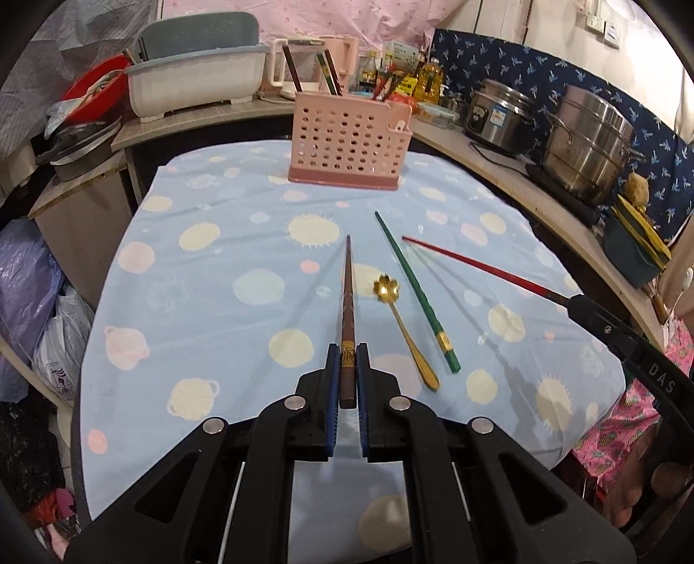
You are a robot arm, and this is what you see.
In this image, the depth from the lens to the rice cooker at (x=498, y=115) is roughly 681 mm.
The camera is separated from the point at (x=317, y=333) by 217 mm.
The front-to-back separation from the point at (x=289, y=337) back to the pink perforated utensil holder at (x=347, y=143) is 152 mm.
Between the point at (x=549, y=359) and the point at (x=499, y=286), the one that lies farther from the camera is the point at (x=499, y=286).
